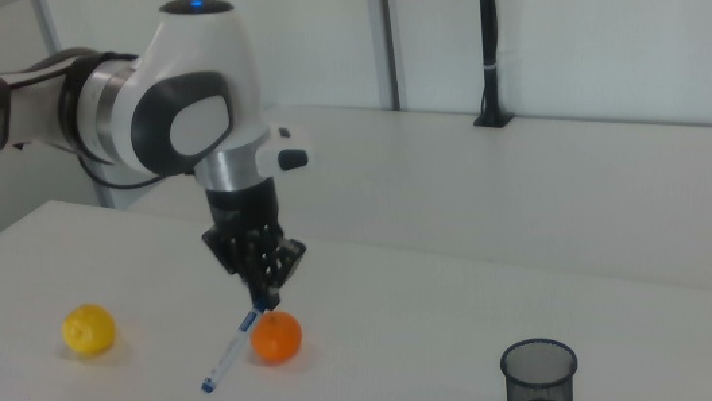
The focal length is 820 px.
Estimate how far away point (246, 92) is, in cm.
79.7
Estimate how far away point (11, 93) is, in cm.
71.8
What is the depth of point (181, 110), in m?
0.721
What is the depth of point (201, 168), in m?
0.836
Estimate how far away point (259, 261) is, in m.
0.923
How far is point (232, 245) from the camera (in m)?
0.925
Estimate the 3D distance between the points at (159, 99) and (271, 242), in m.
0.233
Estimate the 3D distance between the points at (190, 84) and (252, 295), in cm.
31.0
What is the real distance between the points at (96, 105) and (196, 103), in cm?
8.9
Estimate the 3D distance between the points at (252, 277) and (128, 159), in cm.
26.1
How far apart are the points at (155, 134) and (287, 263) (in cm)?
23.9
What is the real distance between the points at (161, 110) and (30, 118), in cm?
12.9
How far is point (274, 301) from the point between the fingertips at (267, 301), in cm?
2.2
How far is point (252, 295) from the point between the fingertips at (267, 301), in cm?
2.2
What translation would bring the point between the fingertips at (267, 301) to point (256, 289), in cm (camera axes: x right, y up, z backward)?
-1.1, 1.5, 1.4
